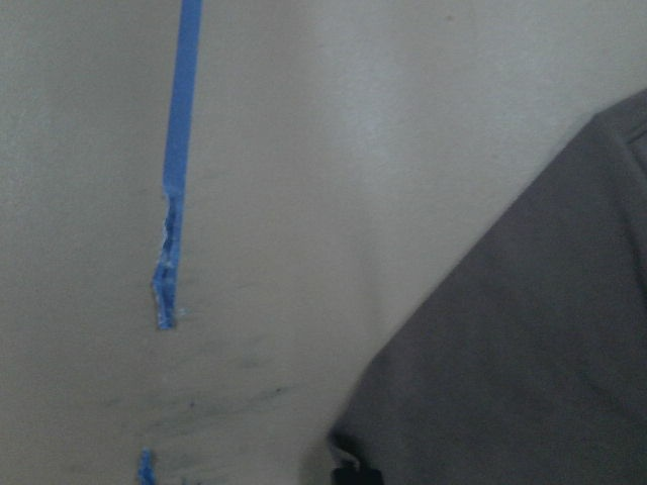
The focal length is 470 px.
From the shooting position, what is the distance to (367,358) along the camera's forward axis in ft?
0.597

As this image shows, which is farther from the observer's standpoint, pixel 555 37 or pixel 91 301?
pixel 555 37

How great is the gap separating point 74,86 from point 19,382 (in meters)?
0.129

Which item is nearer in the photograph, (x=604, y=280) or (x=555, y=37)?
(x=604, y=280)

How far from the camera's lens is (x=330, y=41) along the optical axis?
0.712 feet

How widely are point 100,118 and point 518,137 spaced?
18.4 centimetres

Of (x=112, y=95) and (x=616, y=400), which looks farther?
(x=112, y=95)

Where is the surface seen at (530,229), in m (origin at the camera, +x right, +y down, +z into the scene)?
(0.085, -0.006, 0.195)

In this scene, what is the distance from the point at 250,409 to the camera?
178mm

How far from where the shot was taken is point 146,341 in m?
0.184

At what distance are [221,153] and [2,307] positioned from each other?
10.8 centimetres

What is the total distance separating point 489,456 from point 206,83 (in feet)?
0.633

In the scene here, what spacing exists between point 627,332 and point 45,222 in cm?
23.9

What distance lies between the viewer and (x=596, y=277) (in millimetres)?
190

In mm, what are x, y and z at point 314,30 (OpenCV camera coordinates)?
(-4, -100, 219)

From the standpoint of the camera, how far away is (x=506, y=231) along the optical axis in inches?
7.66

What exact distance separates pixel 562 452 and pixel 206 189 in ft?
0.566

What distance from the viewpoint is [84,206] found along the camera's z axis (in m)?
0.198

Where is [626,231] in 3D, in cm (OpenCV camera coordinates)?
(12.5, -0.6, 19.4)

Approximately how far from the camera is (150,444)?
0.175 m

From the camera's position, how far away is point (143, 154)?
204mm
